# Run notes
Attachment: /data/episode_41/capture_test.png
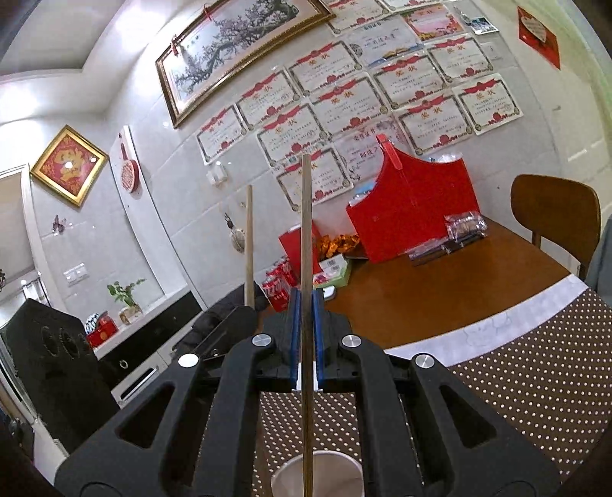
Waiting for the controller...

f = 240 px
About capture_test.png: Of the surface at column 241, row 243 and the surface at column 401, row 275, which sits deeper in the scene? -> surface at column 241, row 243
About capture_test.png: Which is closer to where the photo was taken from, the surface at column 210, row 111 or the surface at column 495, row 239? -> surface at column 495, row 239
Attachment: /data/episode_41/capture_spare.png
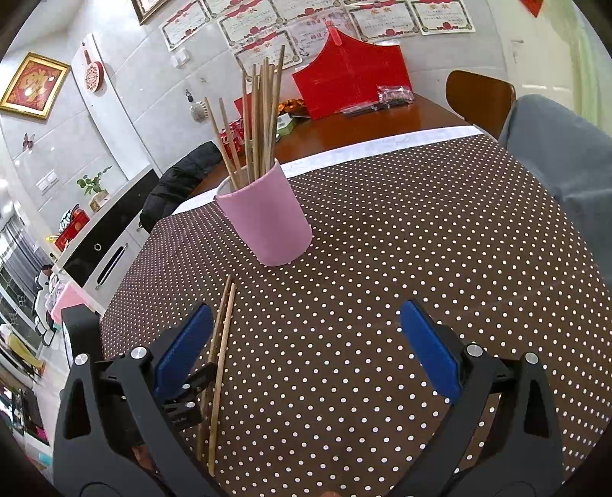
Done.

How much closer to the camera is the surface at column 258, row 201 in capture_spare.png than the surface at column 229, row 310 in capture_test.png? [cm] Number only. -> 54
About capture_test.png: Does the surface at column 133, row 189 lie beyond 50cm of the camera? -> yes
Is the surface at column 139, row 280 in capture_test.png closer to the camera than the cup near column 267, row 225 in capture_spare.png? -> no
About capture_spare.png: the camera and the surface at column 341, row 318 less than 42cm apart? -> yes
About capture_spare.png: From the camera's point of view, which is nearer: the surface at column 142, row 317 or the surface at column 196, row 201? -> surface at column 142, row 317
